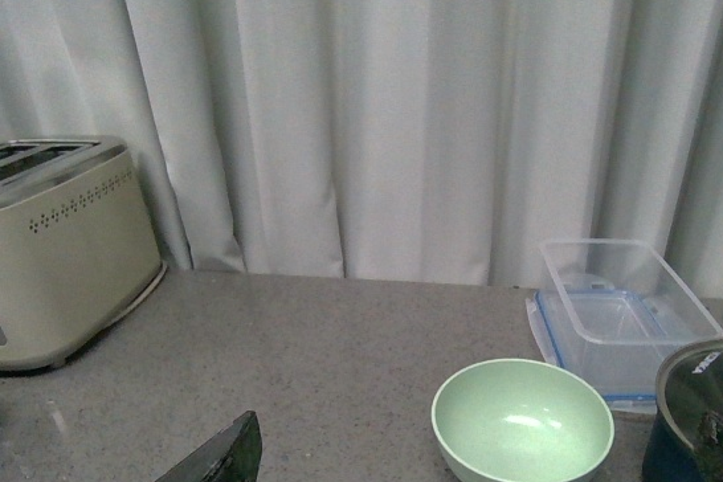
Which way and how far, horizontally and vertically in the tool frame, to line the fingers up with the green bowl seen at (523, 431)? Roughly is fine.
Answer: Right by 7 centimeters; down by 24 centimeters
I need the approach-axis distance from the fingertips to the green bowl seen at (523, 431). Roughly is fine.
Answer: ~25 centimeters
